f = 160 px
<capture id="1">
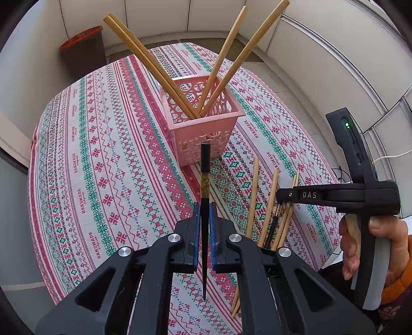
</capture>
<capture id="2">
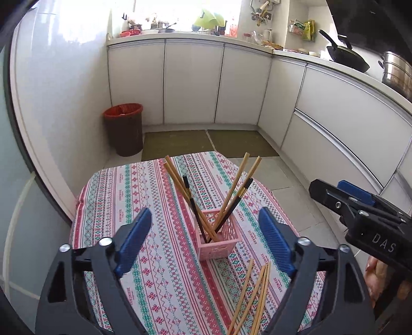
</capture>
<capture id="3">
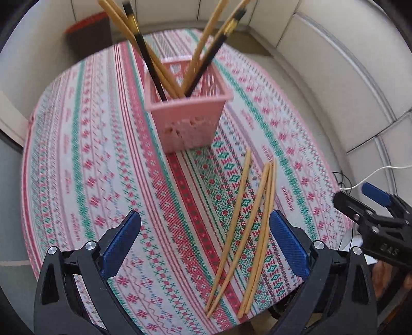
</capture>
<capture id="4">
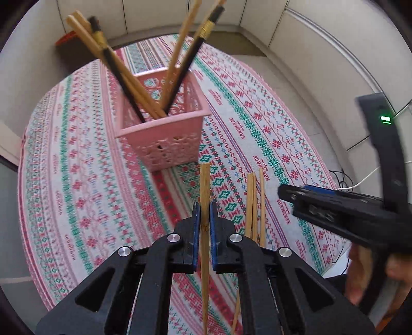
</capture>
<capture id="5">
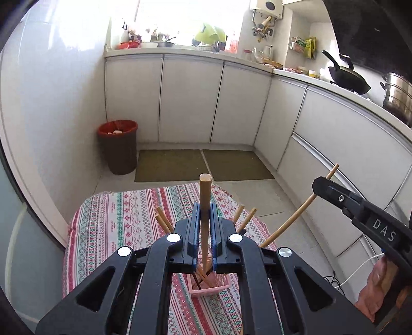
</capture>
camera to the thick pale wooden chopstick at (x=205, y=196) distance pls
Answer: 10.5 cm.
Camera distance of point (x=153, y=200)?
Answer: 47.9 cm.
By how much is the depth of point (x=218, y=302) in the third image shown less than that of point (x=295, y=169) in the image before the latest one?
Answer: 7.0 cm.
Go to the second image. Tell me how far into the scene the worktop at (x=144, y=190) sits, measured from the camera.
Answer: 43.4 cm.
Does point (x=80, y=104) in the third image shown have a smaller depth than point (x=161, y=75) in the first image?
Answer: No.
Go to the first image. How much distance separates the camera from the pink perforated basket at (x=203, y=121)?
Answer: 14.0 cm.
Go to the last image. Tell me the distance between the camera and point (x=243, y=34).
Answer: 116.1 cm.
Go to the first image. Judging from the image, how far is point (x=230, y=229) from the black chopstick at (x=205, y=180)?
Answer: 3.4 cm.
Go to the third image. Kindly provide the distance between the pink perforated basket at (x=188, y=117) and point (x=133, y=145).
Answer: 11.0 cm.
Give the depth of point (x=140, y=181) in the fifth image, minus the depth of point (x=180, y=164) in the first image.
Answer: 69.9 cm.
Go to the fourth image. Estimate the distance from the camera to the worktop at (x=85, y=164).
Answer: 18.9 cm.
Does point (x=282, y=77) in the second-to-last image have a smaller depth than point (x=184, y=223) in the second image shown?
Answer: No.
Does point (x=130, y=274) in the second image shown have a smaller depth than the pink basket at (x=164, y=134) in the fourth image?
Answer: No.
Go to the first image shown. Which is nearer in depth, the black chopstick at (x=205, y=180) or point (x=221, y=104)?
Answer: The black chopstick at (x=205, y=180).
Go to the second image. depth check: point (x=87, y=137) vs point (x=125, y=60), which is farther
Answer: Point (x=125, y=60).
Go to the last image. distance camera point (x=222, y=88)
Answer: 100.3 cm.
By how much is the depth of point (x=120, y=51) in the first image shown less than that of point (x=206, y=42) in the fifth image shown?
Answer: 31.0 cm.
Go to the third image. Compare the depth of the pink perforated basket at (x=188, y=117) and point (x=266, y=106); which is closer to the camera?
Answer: The pink perforated basket at (x=188, y=117).
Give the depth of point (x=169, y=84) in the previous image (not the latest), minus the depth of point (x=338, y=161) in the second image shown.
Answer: -43.8 cm.
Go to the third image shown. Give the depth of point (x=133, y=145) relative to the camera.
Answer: 20.8 cm.
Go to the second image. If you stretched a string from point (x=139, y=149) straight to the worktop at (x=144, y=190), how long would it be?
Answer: 66.4 cm.
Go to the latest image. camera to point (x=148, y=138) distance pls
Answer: 111.9 cm.
